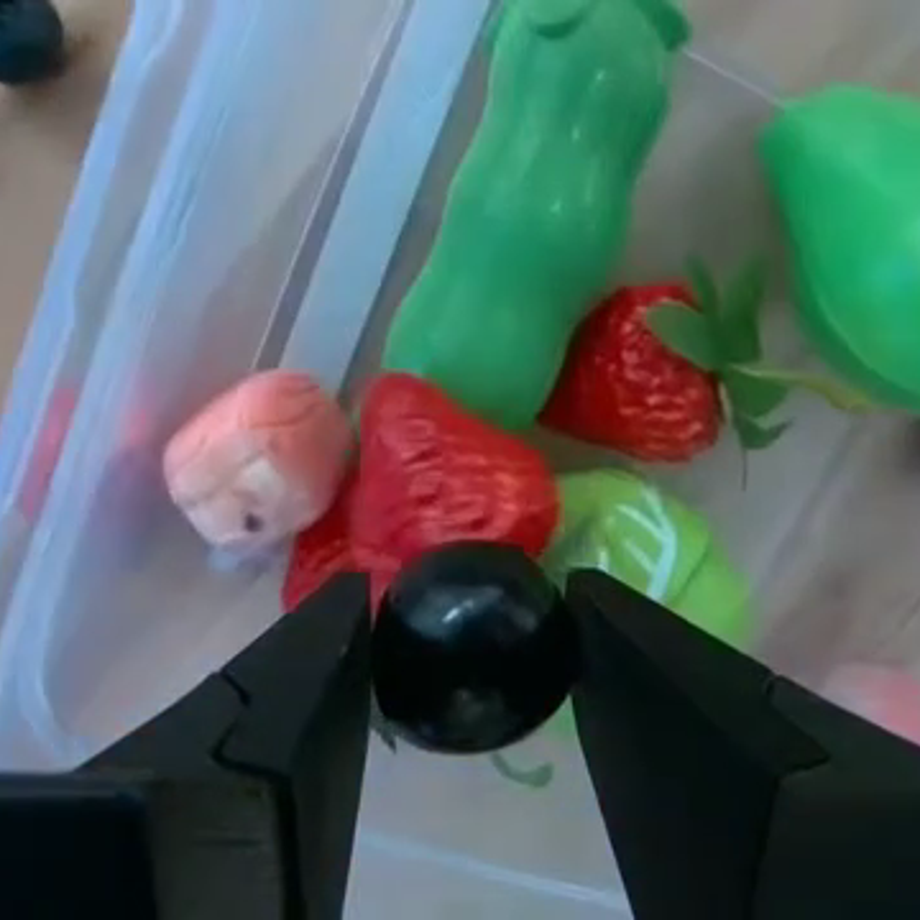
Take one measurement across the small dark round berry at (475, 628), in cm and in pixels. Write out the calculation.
Actual span: about 2.4 cm
Endpoints: (475, 543), (475, 752)
Apparent span = 752 - 543 = 209 px
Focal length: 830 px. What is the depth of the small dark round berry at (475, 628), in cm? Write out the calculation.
Depth = focal length * actual span / apparent span = 830 * 2.4 / 209 = 9.5 cm
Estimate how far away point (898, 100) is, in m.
0.13
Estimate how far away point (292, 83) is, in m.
0.14
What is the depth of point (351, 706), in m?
0.08
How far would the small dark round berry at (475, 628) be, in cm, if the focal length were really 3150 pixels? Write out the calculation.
Depth = focal length * actual span / apparent span = 3150 * 2.4 / 209 = 36.2 cm
